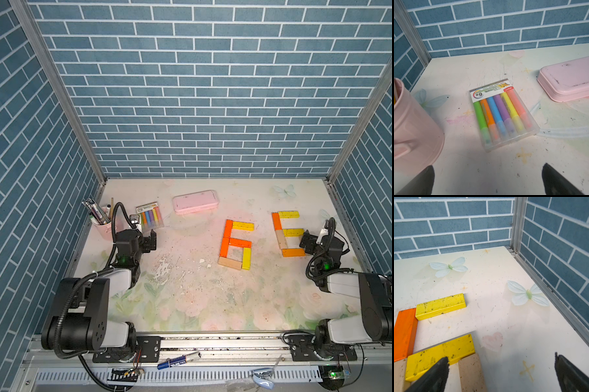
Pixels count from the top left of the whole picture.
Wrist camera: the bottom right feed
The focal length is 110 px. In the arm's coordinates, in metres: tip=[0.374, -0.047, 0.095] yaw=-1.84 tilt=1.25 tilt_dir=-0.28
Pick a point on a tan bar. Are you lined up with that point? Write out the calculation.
Tan bar: pixel (471, 372)
Spot straight below the gripper: (498, 381)
Offset right in the picture ≈ -0.036 m
Offset up in the picture ≈ 0.007 m
Picture right, in the arm's axes = (cos(yaw), sin(yaw)) = (cos(-1.84), sin(-1.84)) = (-0.266, -0.964)
Picture up, in the arm's axes = (-sin(yaw), cos(yaw)) = (0.964, -0.266)
Move = offset right × picture right + offset up × picture up = -0.036 × (-0.266, -0.964) + 0.007 × (0.964, -0.266) = (0.016, 0.033) m
Target = tip + move = (0.374, -0.047) + (0.016, 0.033) = (0.390, -0.014) m
Distance to move = √(0.016² + 0.033²) = 0.037 m
Lined up (within 0.02 m)? 0.037 ≥ 0.02, so no
